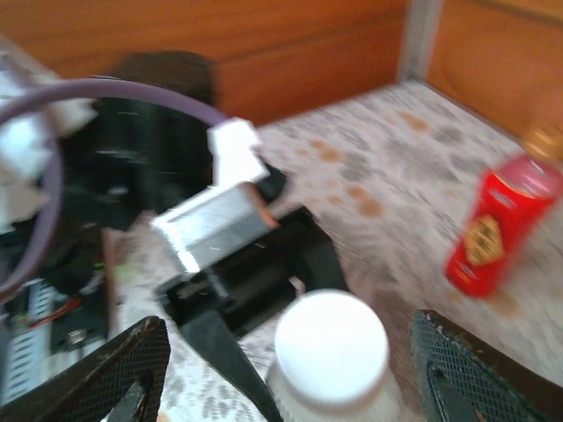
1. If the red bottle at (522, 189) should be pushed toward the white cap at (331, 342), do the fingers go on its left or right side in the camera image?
Right
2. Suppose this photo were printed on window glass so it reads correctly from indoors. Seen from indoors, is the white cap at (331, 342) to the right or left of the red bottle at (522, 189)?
Left
